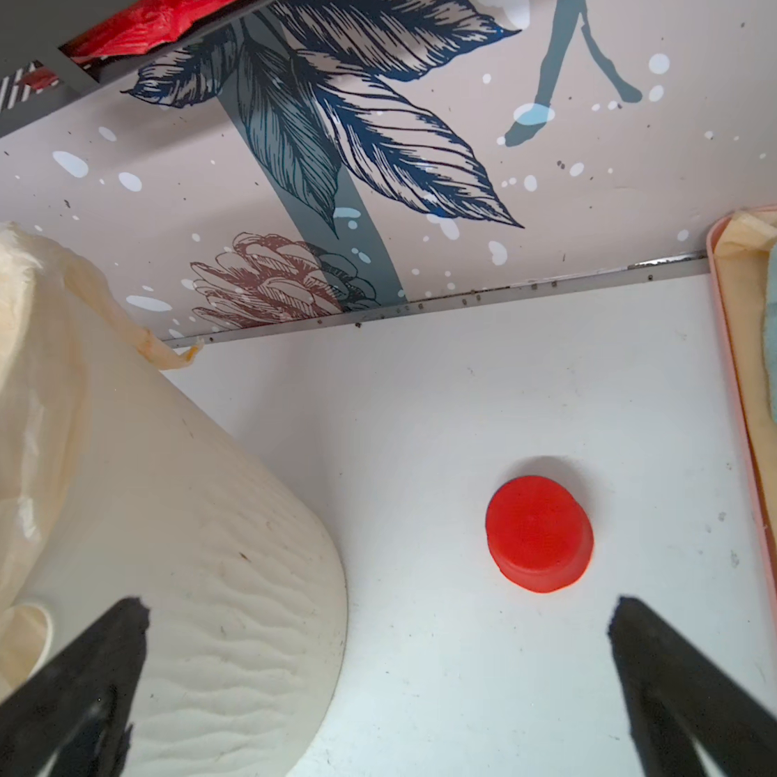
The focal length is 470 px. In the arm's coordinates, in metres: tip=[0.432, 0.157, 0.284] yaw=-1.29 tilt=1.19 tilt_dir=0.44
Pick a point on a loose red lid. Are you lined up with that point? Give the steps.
Loose red lid: pixel (538, 534)
Where the gripper would land if it went straight down: (537, 726)
Offset right in the picture ≈ 0.024 m
Offset up in the picture ≈ 0.096 m
Picture right, in the arm's axes = (cos(yaw), sin(yaw)) = (cos(-1.29), sin(-1.29)) = (0.277, -0.961)
Picture up, in the arm's axes = (-sin(yaw), cos(yaw)) = (0.961, 0.277)
Move = offset right * picture right + offset up * picture up = 0.024 * (0.277, -0.961) + 0.096 * (0.961, 0.277) = (0.099, 0.004) m
New position = tip + move = (0.432, 0.157) + (0.099, 0.004) = (0.531, 0.161) m
Length of the move = sqrt(0.099^2 + 0.004^2) = 0.099 m
Lined up (within 0.02 m)? 0.099 >= 0.02, so no
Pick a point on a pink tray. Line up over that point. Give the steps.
Pink tray: pixel (745, 447)
Where the gripper would land if it went straight down: (537, 726)
Offset right in the picture ≈ 0.164 m
Offset up in the picture ≈ 0.137 m
Picture right, in the arm's axes = (cos(yaw), sin(yaw)) = (cos(-1.29), sin(-1.29)) = (0.277, -0.961)
Picture up, in the arm's axes = (-sin(yaw), cos(yaw)) = (0.961, 0.277)
Move = offset right * picture right + offset up * picture up = 0.164 * (0.277, -0.961) + 0.137 * (0.961, 0.277) = (0.177, -0.120) m
New position = tip + move = (0.432, 0.157) + (0.177, -0.120) = (0.609, 0.037) m
Length of the move = sqrt(0.177^2 + (-0.120)^2) = 0.214 m
Lined up before the move (within 0.02 m)? 0.214 >= 0.02, so no
